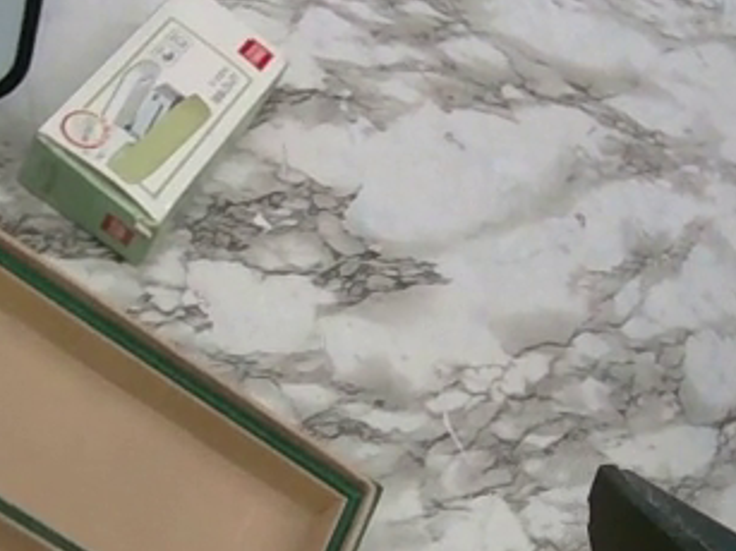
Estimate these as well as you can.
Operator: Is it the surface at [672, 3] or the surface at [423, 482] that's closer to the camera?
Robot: Closer: the surface at [423, 482]
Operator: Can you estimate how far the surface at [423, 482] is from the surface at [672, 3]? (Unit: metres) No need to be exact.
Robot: Roughly 0.41 m.
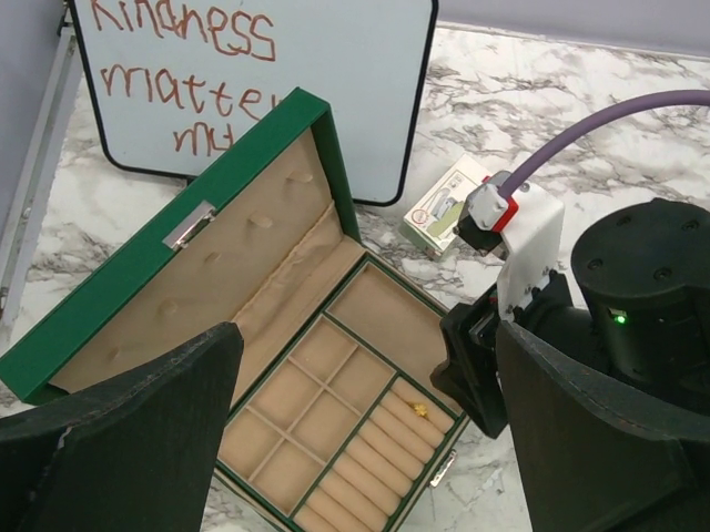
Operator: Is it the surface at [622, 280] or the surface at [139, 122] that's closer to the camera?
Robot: Closer: the surface at [622, 280]
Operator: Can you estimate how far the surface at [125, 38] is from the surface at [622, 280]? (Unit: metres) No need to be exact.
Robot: Roughly 0.43 m.
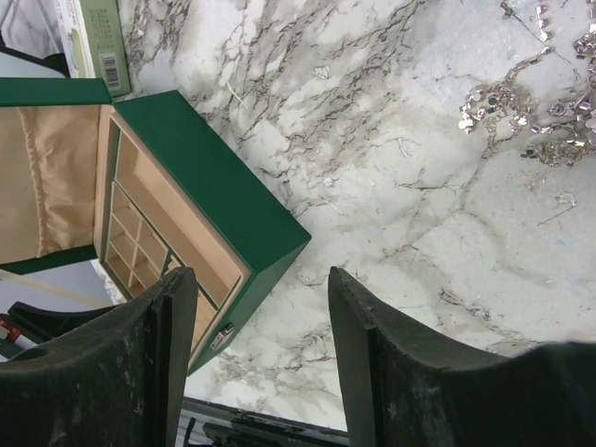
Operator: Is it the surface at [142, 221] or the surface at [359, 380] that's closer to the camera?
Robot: Closer: the surface at [359, 380]
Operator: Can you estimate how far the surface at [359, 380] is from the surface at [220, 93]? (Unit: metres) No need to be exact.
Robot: Roughly 0.26 m.
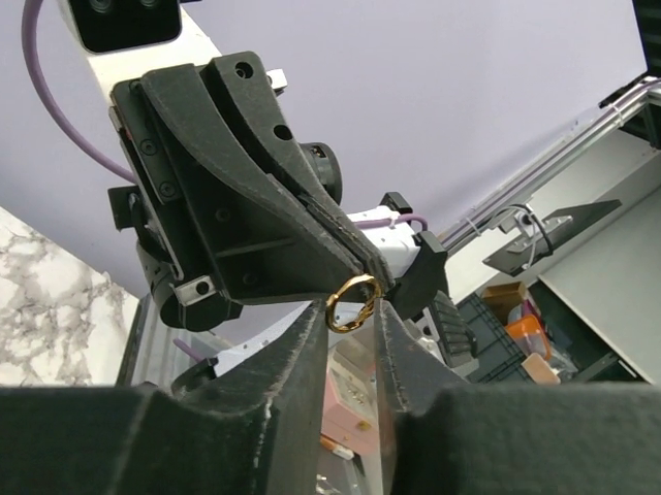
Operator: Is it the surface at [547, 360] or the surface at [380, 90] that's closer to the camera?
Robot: Closer: the surface at [380, 90]
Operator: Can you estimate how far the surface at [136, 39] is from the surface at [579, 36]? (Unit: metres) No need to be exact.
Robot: Roughly 0.77 m.
